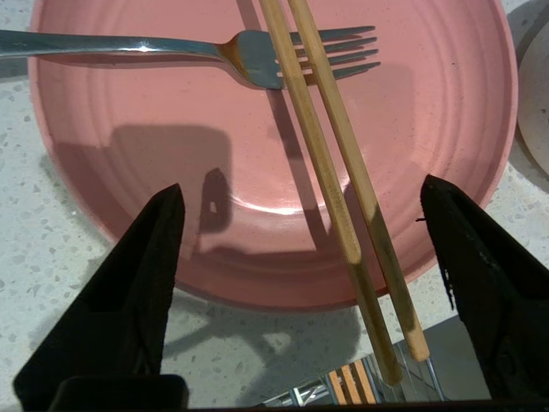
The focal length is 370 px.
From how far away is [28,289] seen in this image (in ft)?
0.553

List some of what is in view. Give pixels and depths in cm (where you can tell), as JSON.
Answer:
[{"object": "plate", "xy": [170, 115], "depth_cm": 16.9}, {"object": "fork", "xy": [85, 44], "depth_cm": 14.6}, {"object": "chopsticks", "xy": [330, 174]}]

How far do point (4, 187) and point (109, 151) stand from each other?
5.8cm

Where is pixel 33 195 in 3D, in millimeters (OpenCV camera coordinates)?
(-112, -5, 174)

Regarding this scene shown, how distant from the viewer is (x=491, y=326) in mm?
80

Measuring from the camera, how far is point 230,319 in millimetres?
176

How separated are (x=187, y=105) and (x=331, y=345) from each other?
13.2 cm

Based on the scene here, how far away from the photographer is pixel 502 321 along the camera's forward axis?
0.076 metres

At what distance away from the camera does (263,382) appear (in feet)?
0.572

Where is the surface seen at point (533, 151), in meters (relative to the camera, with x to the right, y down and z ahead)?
(0.132, -0.028, 0.187)

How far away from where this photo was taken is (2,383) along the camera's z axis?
0.535 ft

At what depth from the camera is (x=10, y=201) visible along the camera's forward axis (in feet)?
0.565

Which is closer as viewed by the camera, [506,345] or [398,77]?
[506,345]

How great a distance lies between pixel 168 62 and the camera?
17.0cm

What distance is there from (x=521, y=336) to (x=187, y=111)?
0.149 m

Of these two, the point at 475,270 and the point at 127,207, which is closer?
the point at 475,270

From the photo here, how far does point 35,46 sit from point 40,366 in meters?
0.124
